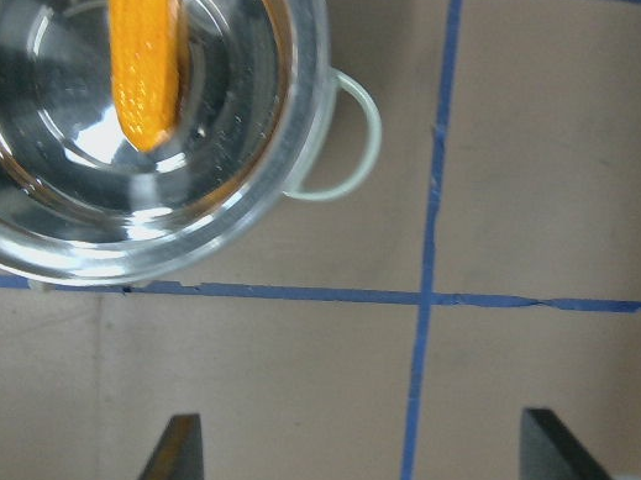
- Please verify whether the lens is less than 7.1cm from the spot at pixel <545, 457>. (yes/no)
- No.
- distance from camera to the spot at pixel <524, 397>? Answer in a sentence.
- The spot at pixel <524, 397> lies at roughly 47.0cm from the camera.
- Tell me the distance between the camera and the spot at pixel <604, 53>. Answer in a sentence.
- Looking through the camera, the spot at pixel <604, 53> is about 42.3cm away.
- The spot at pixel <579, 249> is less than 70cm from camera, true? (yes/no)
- Yes.
